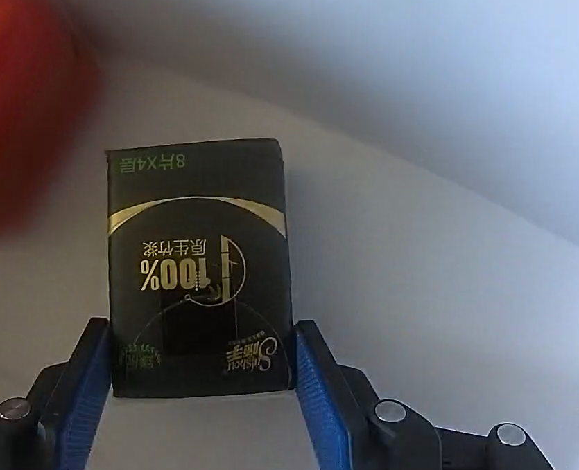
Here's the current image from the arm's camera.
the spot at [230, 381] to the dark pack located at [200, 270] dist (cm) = 3
